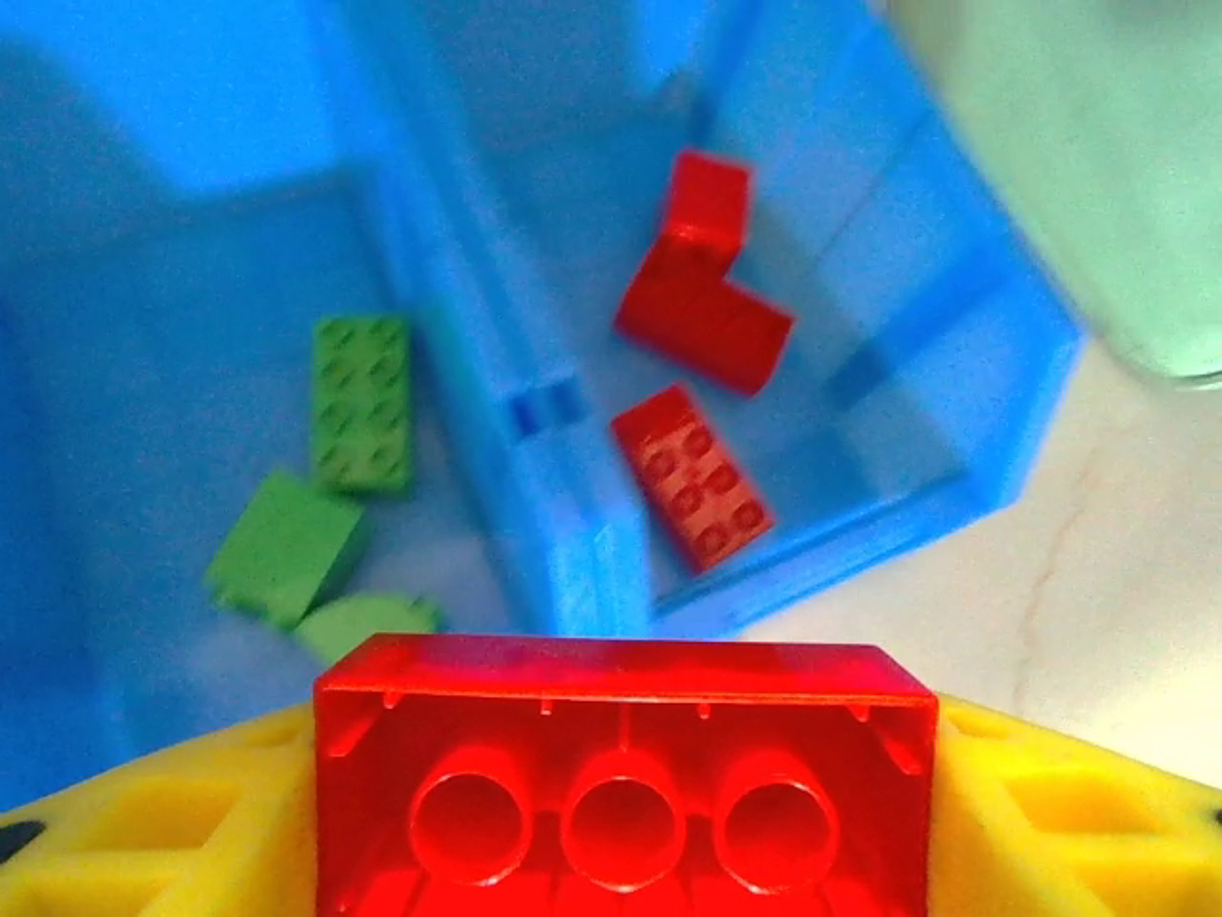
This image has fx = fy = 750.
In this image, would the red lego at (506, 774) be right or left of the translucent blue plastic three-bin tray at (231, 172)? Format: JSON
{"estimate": "right"}
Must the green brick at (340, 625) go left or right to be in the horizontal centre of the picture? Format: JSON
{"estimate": "right"}
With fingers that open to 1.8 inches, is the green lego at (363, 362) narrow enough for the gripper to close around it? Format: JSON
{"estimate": true}
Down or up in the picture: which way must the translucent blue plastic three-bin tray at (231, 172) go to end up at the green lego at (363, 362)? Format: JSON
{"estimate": "down"}
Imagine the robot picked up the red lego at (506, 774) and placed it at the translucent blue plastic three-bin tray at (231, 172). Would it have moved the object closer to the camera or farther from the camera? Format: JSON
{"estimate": "farther"}
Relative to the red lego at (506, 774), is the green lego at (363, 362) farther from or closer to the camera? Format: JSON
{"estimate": "farther"}
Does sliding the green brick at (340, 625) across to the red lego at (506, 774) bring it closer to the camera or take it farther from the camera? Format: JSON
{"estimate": "closer"}
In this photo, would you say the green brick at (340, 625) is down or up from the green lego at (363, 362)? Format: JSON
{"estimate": "down"}
